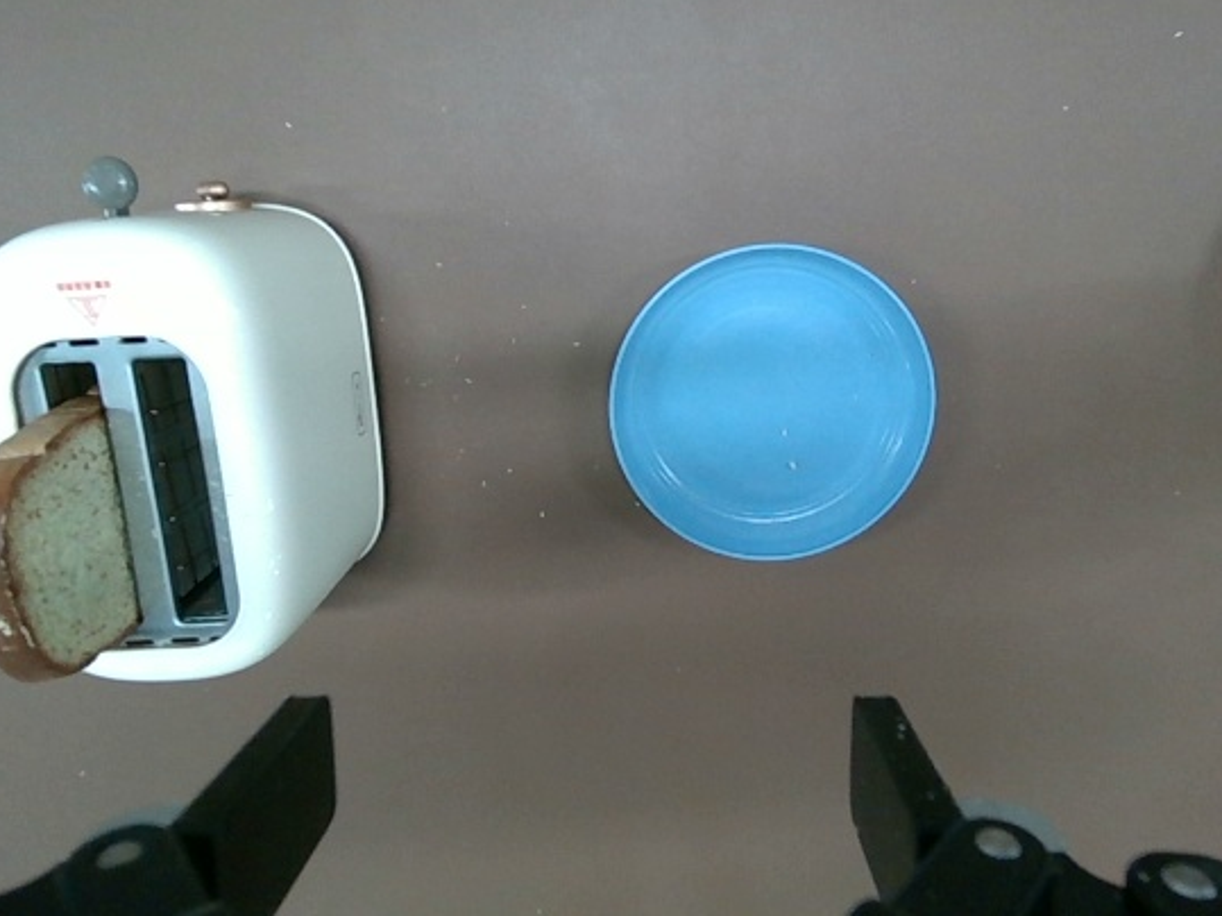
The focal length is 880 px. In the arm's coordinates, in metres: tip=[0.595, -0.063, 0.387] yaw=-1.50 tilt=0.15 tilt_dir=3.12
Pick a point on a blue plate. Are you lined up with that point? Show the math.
Blue plate: pixel (771, 395)
Where the gripper would land: (642, 335)
Gap right in the image ≈ 0.080 m
Gap up in the image ≈ -0.042 m
Image right, in the arm's axes = (cos(yaw), sin(yaw)) = (cos(-1.50), sin(-1.50)) = (0.071, -0.997)
Image up, in the arm's axes = (-sin(yaw), cos(yaw)) = (0.997, 0.071)
Move = gap right × image right + gap up × image up = 0.080 × (0.071, -0.997) + (-0.042) × (0.997, 0.071) = (-0.036, -0.083) m
Goal = tip + move = (0.595, -0.063) + (-0.036, -0.083) = (0.559, -0.146) m
Length of the move = √((-0.036)² + (-0.083)²) = 0.090 m
Lined up (within 0.02 m)? 0.090 ≥ 0.02, so no
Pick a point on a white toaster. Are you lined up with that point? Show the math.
White toaster: pixel (214, 316)
Where the gripper would land: (642, 335)
Gap right in the image ≈ -0.187 m
Gap up in the image ≈ 0.038 m
Image right, in the arm's axes = (cos(yaw), sin(yaw)) = (cos(-1.50), sin(-1.50)) = (0.071, -0.997)
Image up, in the arm's axes = (-sin(yaw), cos(yaw)) = (0.997, 0.071)
Move = gap right × image right + gap up × image up = -0.187 × (0.071, -0.997) + 0.038 × (0.997, 0.071) = (0.025, 0.189) m
Goal = tip + move = (0.595, -0.063) + (0.025, 0.189) = (0.620, 0.126) m
Length of the move = √(0.025² + 0.189²) = 0.191 m
Lined up (within 0.02 m)? 0.191 ≥ 0.02, so no
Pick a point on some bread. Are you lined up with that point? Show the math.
Bread: pixel (41, 547)
Where the gripper would land: (642, 335)
Gap right in the image ≈ -0.242 m
Gap up in the image ≈ -0.047 m
Image right, in the arm's axes = (cos(yaw), sin(yaw)) = (cos(-1.50), sin(-1.50)) = (0.071, -0.997)
Image up, in the arm's axes = (-sin(yaw), cos(yaw)) = (0.997, 0.071)
Move = gap right × image right + gap up × image up = -0.242 × (0.071, -0.997) + (-0.047) × (0.997, 0.071) = (-0.064, 0.238) m
Goal = tip + move = (0.595, -0.063) + (-0.064, 0.238) = (0.531, 0.175) m
Length of the move = √((-0.064)² + 0.238²) = 0.246 m
Lined up (within 0.02 m)? 0.246 ≥ 0.02, so no
